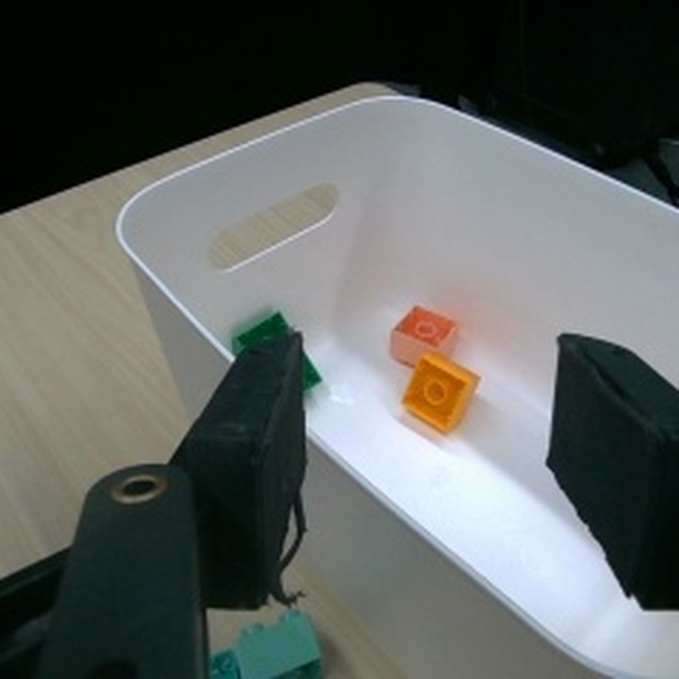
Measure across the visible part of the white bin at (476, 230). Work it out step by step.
Real size ≈ 21.7 cm
Opposite edges: (360, 616), (577, 165)
Apparent size = √((577 - 360)² + (616 - 165)²) = 500 px
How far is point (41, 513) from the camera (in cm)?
31.3
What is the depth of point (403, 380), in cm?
37.5
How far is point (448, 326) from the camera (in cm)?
37.4
